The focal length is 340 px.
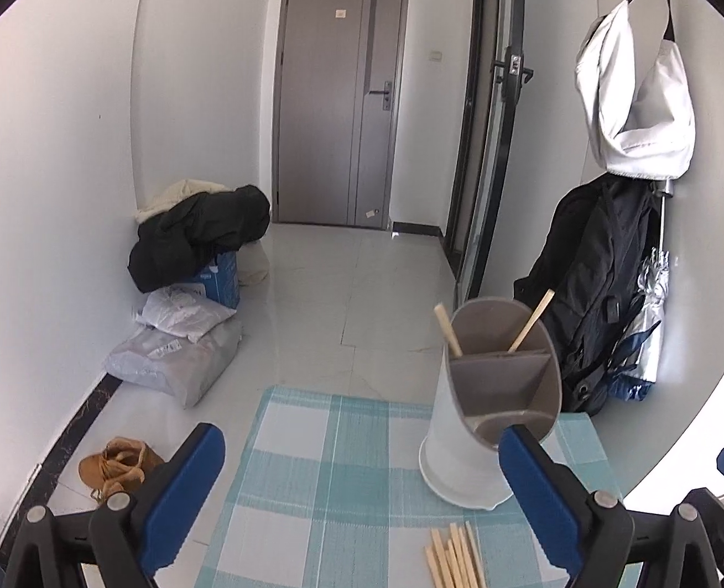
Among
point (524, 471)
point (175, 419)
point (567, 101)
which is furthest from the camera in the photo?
point (175, 419)

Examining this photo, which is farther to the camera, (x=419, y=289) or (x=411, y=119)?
(x=411, y=119)

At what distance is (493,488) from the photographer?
256 mm

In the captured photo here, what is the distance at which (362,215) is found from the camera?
2500mm

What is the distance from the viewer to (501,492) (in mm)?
264

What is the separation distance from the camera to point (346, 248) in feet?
6.885

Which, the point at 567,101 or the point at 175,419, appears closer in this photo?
the point at 567,101

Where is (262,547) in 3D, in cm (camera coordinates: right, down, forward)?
(-8.8, 21.7, 22.6)

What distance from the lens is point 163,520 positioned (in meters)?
0.058

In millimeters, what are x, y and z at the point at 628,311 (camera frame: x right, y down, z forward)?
(395, 12, 394)

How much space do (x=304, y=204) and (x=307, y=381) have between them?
1749mm

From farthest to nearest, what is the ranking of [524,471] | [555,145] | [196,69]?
[196,69], [555,145], [524,471]

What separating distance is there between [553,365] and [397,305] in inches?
49.15

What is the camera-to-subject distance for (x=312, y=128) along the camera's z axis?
7.225 feet

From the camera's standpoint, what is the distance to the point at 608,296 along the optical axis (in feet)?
1.333

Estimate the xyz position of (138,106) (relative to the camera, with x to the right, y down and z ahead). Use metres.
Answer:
(-0.768, -0.691, 0.871)

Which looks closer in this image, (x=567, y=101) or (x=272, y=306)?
(x=567, y=101)

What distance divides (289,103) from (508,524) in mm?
2528

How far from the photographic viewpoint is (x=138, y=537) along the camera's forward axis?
0.048 metres

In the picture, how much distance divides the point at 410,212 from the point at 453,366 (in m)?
2.302

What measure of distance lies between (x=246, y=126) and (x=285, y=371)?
65.47 inches

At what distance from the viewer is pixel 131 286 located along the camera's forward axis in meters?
0.990

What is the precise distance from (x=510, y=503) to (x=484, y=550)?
6.6cm
